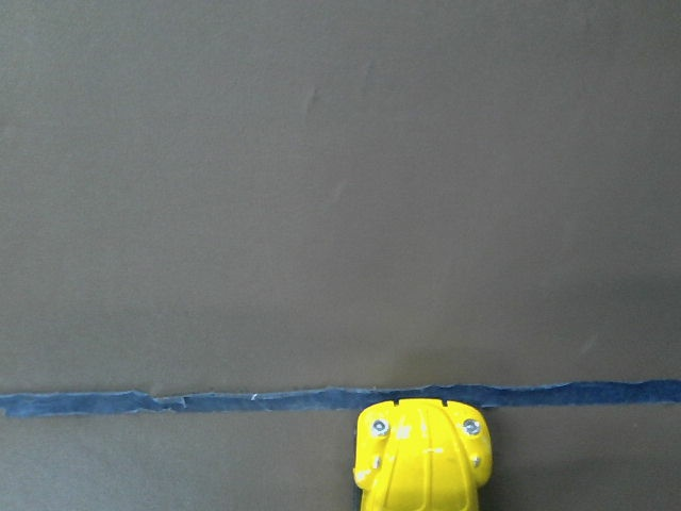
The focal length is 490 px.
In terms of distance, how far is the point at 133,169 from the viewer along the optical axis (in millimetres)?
167

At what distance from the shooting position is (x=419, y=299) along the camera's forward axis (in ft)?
0.58

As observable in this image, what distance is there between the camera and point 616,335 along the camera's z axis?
0.597 feet

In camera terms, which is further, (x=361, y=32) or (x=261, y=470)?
(x=261, y=470)

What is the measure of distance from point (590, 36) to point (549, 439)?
14.5 cm

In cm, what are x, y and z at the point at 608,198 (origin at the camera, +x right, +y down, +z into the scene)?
(9.3, -2.1, 17.2)

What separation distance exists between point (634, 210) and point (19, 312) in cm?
22.1

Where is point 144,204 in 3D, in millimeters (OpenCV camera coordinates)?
(-68, -18, 170)

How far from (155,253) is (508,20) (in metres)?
0.14

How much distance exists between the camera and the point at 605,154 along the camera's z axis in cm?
16.9

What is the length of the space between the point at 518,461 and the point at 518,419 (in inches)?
0.70

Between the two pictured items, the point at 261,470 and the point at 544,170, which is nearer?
the point at 544,170

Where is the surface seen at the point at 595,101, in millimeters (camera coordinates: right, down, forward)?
(85, -52, 165)

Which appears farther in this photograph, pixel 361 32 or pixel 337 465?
pixel 337 465

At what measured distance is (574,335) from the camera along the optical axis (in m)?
0.18

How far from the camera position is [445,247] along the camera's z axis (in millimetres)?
174

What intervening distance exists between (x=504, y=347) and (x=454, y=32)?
11.1cm

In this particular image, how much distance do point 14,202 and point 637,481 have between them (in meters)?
0.26

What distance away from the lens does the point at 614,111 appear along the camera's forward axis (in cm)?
16.6

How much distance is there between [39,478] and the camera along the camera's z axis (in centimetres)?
19.1

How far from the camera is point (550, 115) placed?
0.17m
